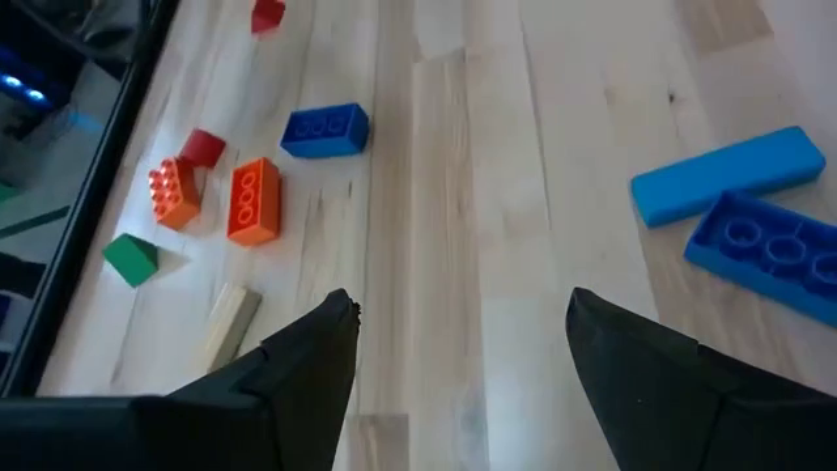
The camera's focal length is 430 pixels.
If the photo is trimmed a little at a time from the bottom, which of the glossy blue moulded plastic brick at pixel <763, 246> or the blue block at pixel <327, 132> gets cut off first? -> the glossy blue moulded plastic brick
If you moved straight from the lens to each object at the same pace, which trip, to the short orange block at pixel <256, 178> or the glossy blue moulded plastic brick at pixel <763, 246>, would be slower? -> the short orange block
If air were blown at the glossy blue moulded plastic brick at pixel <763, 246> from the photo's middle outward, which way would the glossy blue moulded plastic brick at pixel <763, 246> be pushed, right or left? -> right
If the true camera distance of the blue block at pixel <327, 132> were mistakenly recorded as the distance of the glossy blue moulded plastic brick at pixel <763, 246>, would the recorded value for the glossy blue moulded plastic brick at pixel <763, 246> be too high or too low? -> too high
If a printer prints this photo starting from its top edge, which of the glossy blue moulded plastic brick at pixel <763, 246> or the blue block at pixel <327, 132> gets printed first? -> the blue block
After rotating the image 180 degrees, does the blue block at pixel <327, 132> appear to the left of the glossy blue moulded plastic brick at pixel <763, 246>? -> no
